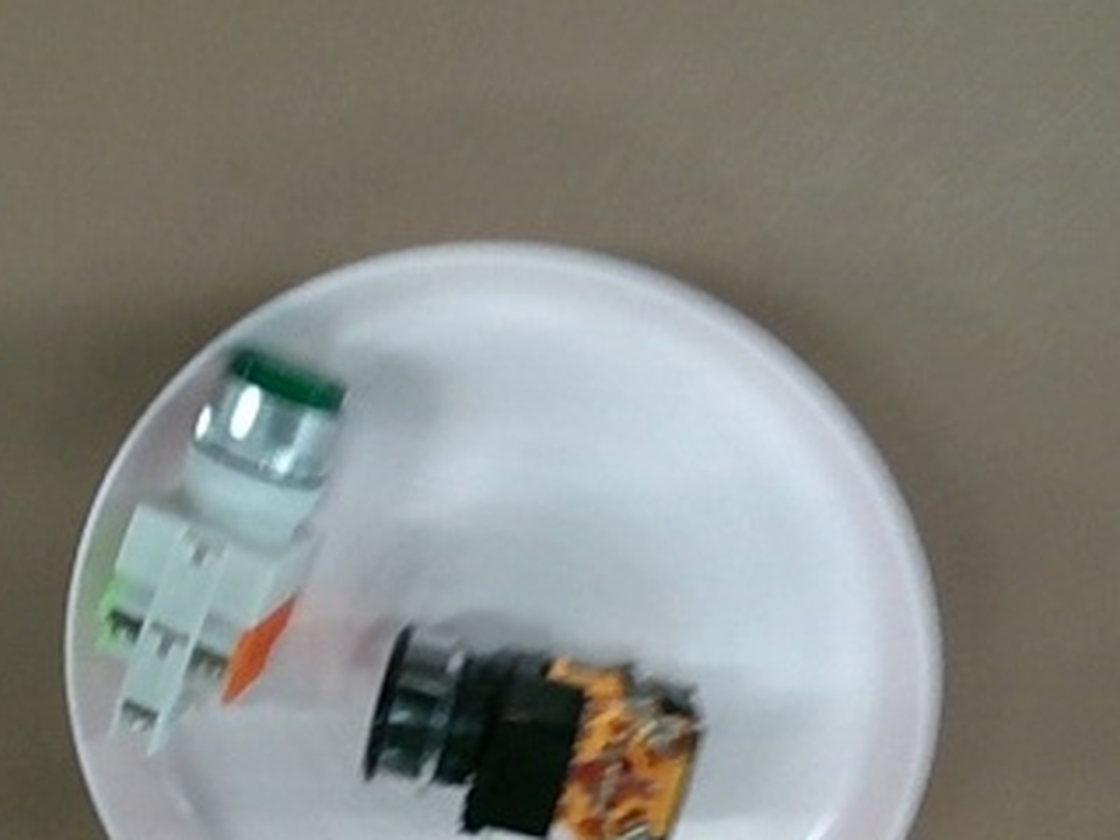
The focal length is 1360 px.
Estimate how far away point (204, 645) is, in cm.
26.7
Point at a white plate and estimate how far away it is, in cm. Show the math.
Position in the image: (589, 463)
Edges: (68, 661), (936, 661)
Span in pixels = 936 - 68 = 868 px
Real span ≈ 18.4 cm
Distance = focal length × real span / span in pixels = 1360 × 18.4 / 868 = 28.8 cm
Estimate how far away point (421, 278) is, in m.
0.27
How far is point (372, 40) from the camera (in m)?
0.27
